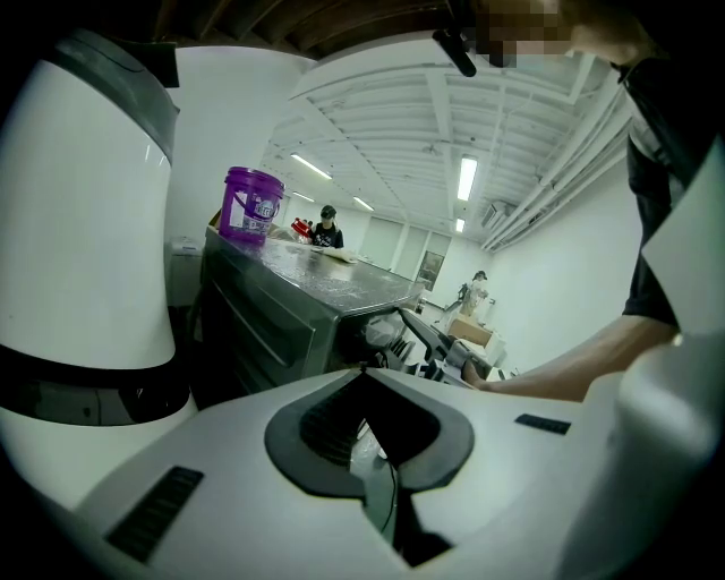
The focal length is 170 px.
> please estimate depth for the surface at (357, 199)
~4.37 m.
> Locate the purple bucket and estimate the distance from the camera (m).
(252, 204), 0.35 m
